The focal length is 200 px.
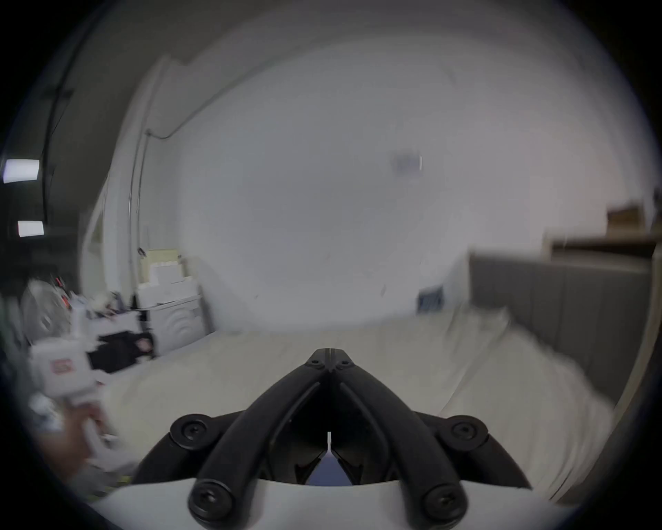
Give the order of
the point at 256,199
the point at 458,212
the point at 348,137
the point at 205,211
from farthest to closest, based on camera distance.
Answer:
the point at 205,211 > the point at 256,199 > the point at 348,137 > the point at 458,212

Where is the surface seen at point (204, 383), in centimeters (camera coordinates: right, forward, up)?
(-56.6, 65.0, -52.5)

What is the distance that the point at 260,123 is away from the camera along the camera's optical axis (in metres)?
1.401

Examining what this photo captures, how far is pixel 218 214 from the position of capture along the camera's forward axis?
155.6cm

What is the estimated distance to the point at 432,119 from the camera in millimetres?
1091

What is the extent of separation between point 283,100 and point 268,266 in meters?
1.510

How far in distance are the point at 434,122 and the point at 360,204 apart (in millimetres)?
912

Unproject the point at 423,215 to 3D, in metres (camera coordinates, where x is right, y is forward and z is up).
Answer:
(0.616, 1.187, 0.334)

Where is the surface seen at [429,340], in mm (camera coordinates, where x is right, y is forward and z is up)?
(450, 787, -343)

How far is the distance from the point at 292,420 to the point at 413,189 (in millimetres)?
1390

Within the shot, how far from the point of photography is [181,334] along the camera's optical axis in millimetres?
1229

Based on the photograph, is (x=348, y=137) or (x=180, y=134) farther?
(x=180, y=134)

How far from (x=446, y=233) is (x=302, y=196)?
1.042 metres

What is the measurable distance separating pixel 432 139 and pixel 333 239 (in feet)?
3.474

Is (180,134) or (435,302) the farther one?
(180,134)

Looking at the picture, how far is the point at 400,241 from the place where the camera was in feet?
4.050

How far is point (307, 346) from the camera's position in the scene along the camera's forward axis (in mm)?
1015

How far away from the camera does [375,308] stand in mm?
1285

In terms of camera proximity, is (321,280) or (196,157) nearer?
(321,280)

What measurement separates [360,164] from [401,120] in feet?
1.682

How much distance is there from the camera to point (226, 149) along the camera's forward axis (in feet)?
4.933

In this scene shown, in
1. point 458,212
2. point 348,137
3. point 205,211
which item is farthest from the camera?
point 205,211

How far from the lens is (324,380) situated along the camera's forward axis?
0.080 m
